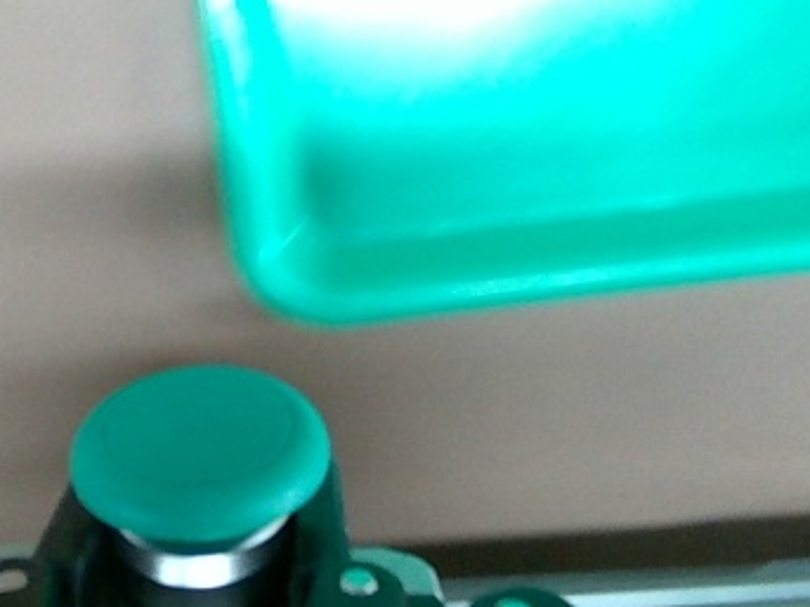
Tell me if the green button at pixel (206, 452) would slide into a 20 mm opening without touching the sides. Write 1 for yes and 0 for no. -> 0
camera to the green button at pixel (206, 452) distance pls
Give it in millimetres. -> 134 mm
